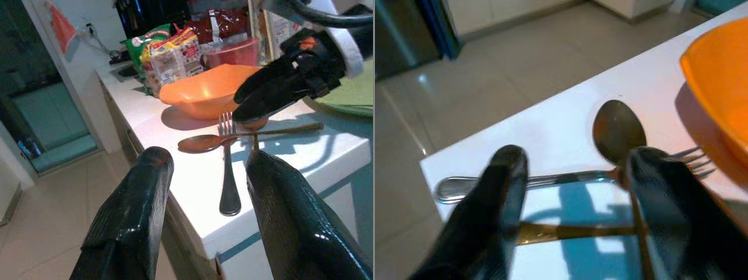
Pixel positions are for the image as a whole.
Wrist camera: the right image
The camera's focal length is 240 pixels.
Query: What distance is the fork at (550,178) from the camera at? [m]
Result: 0.166 metres
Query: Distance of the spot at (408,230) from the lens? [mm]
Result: 838 millimetres
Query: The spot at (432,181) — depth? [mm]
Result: 167 millimetres
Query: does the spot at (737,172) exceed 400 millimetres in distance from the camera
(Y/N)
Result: N
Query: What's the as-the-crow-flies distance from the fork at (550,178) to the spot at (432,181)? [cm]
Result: 8.4 centimetres
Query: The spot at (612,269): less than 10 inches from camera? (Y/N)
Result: Y
